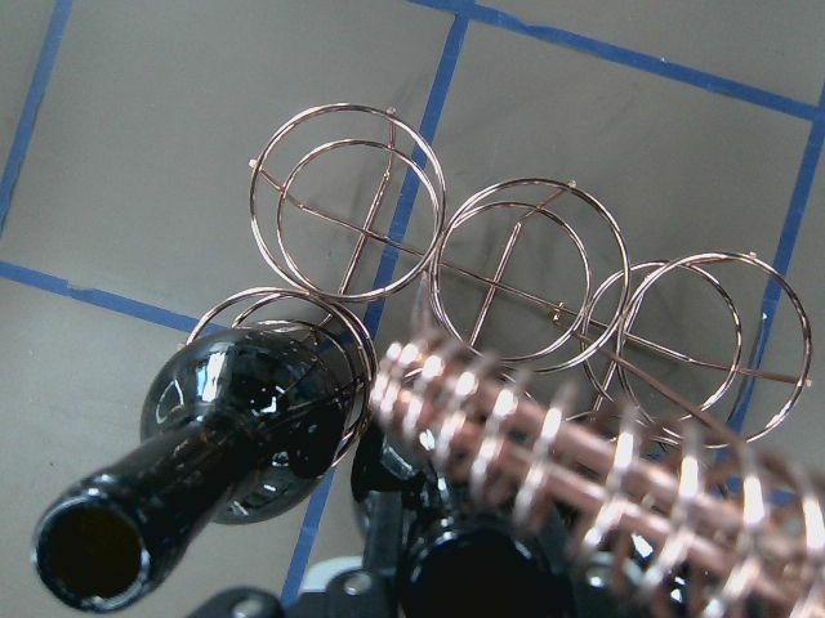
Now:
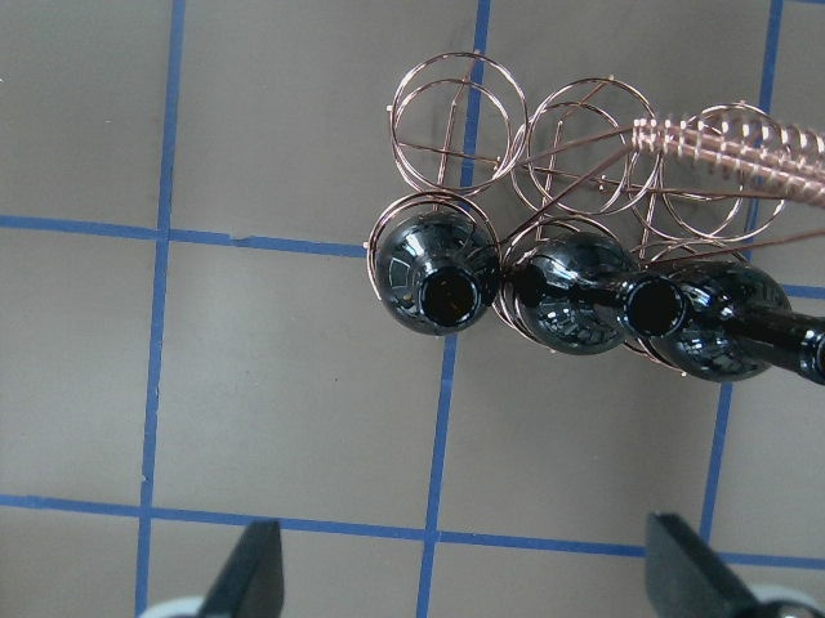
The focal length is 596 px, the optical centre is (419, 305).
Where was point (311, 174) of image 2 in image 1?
[188, 225]
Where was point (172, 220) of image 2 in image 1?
[1, 249]
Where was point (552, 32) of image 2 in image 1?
[528, 110]
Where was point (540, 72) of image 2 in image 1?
[504, 155]
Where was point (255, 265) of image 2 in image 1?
[92, 327]
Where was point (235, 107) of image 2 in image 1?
[110, 124]
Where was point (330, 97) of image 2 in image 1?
[233, 134]
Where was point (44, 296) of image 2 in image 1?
out of view
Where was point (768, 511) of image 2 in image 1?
out of view
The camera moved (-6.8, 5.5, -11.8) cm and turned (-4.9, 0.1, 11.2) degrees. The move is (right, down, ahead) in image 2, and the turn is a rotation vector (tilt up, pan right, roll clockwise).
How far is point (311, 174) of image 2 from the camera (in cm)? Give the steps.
In image 1: (188, 225)
Lens distortion: small
Without the rotation = (188, 225) rotated by (4.9, -0.1, -11.2) degrees = (168, 220)
Parallax in x = 168 − 311 = -143 px
Pixels from centre = 168 − 419 = -251 px
Depth = (focal length × move right − pixels from centre × move ahead) ÷ parallax = (596 × (-6.8) − (-251) × (-11.8)) ÷ (-143) = (-4052.8 − 2961.8) ÷ (-143) = -7014.6 ÷ (-143) = 49.1 cm
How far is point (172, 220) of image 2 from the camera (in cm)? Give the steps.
In image 1: (1, 249)
Lens distortion: small
Without the rotation = (1, 249) rotated by (4.9, -0.1, -11.2) degrees = (-11, 281)
Parallax in x = -11 − 172 = -183 px
Pixels from centre = -11 − 419 = -430 px
Depth = (focal length × move right − pixels from centre × move ahead) ÷ parallax = (596 × (-6.8) − (-430) × (-11.8)) ÷ (-183) = (-4052.8 − 5074) ÷ (-183) = -9126.8 ÷ (-183) = 49.9 cm
